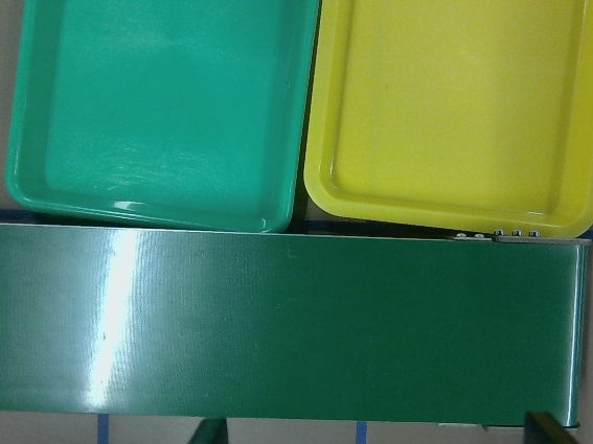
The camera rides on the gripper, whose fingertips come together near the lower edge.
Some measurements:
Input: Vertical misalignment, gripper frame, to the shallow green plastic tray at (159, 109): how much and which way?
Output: 15.5 cm up
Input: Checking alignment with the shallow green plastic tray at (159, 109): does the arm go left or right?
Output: Left
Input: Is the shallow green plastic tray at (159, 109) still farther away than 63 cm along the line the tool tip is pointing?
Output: No
